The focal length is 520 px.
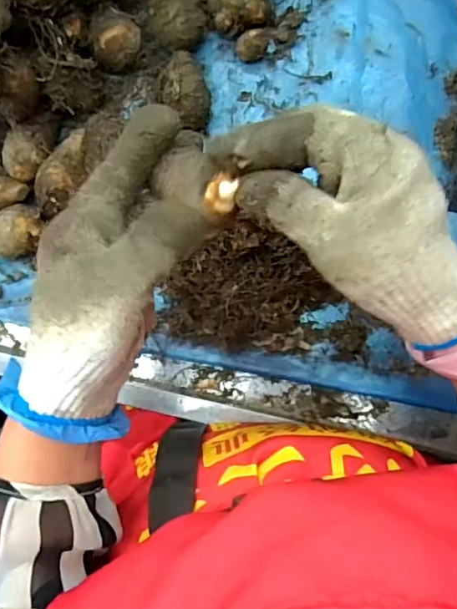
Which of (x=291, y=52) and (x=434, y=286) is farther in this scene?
(x=291, y=52)

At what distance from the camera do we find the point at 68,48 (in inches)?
16.50

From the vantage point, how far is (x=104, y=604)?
0.732ft

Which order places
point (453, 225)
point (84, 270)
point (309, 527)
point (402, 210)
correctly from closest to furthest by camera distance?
1. point (309, 527)
2. point (402, 210)
3. point (84, 270)
4. point (453, 225)

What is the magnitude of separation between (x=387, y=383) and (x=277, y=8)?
0.34 m

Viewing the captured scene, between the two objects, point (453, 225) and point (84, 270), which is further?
point (453, 225)

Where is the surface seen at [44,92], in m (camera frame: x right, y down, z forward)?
(-0.153, -0.176, 0.430)

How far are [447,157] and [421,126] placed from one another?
0.04m

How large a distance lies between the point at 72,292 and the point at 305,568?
0.16m

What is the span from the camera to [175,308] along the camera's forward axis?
450mm

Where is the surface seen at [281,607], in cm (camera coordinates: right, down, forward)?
(1.8, 10.3, 18.0)

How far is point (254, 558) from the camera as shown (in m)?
0.20

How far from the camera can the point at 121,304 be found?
260 mm

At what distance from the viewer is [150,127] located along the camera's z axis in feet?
0.90

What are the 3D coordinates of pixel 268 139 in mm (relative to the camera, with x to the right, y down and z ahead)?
(19, -79, 247)

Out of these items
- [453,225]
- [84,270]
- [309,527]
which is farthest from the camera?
[453,225]

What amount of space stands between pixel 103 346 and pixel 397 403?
0.925 ft

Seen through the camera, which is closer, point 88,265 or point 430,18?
point 88,265

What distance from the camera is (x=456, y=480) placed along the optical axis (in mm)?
252

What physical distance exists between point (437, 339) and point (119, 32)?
1.168ft

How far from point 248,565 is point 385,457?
0.17 metres

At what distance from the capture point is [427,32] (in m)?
0.45

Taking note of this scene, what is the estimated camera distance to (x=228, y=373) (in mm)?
454
